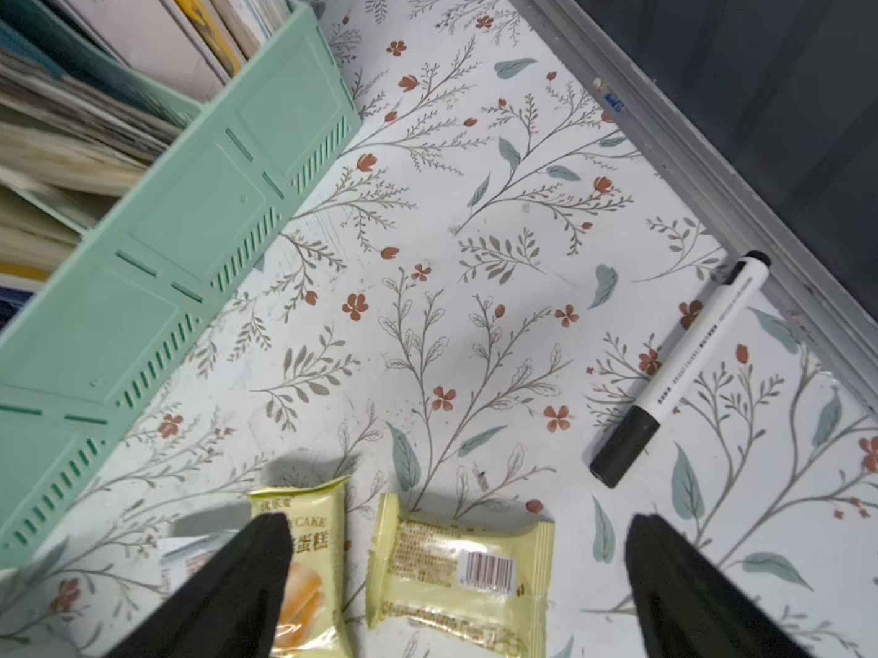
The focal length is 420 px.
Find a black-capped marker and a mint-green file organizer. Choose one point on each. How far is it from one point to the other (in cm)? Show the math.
Black-capped marker: at (683, 372), depth ≈ 20.9 cm
Mint-green file organizer: at (144, 295), depth ≈ 22.8 cm
Offset in the image plane ≈ 28.8 cm
Depth offset = 22.8 - 20.9 = 1.9 cm
Distance = √(offset in the image plane² + depth offset²) = √(28.8² + 1.9²) = 28.9 cm
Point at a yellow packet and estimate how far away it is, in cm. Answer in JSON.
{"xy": [460, 567], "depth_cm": 20.5}
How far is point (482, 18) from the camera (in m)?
0.347
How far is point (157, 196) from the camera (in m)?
0.213
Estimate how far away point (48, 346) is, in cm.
19.9
